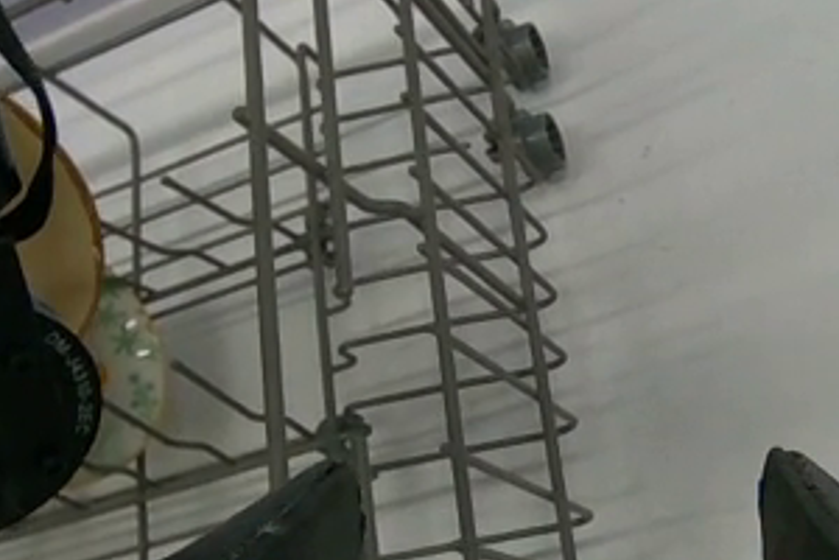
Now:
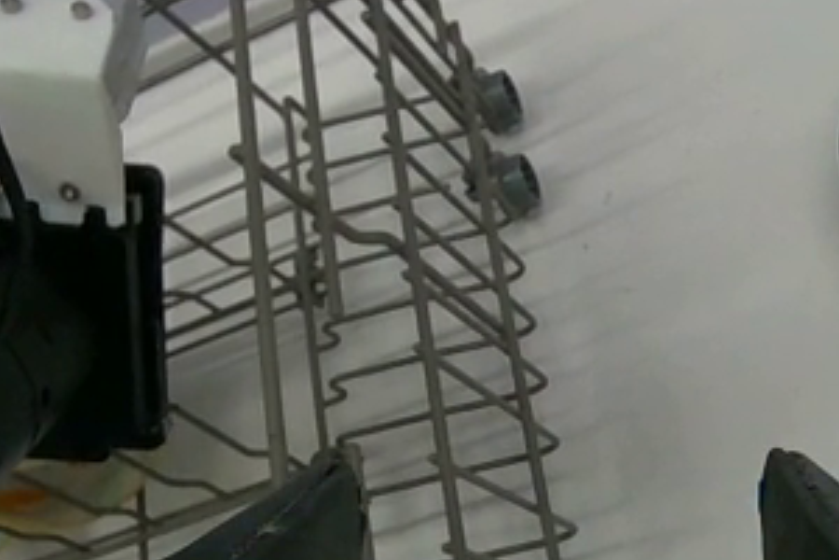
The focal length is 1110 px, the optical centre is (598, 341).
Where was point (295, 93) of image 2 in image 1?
[308, 40]
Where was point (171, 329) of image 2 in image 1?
[174, 284]
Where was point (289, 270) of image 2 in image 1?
[299, 226]
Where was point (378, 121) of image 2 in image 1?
[396, 73]
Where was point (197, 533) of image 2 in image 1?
[197, 511]
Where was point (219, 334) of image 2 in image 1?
[223, 292]
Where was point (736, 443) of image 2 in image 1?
[768, 422]
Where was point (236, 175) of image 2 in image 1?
[238, 129]
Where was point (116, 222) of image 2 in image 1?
moved
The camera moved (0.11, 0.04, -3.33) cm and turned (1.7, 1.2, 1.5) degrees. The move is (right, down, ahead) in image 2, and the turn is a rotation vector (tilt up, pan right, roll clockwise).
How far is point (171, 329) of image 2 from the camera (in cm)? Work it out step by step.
Same point in image 1: (174, 284)
Lens distortion: small
Corrected for the turn = (174, 284) rotated by (-1.7, -1.2, -1.5) degrees = (147, 328)
Parallax in x = 147 - 171 = -24 px
Pixels from centre = 147 - 598 = -451 px
Depth = (focal length · move right - pixels from centre · move ahead) / parallax = (1110 · 0.11 - (-451) · (-3.33)) / (-24) = (122.1 - 1501.83) / (-24) = -1379.73 / (-24) = 57.5 cm
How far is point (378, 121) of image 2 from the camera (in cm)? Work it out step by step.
Same point in image 1: (396, 73)
Lens distortion: small
Corrected for the turn = (396, 73) rotated by (-1.7, -1.2, -1.5) degrees = (367, 112)
Parallax in x = 367 - 378 = -11 px
Pixels from centre = 367 - 598 = -231 px
Depth = (focal length · move right - pixels from centre · move ahead) / parallax = (1110 · 0.11 - (-231) · (-3.33)) / (-11) = (122.1 - 769.23) / (-11) = -647.13 / (-11) = 58.8 cm
